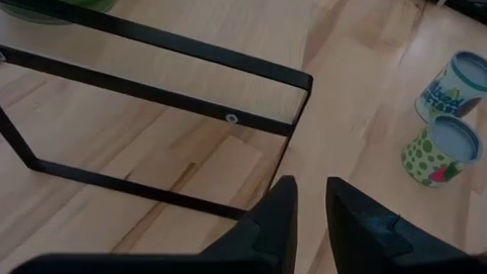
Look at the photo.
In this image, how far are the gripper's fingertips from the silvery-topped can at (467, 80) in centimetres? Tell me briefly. That's about 34.8 cm.
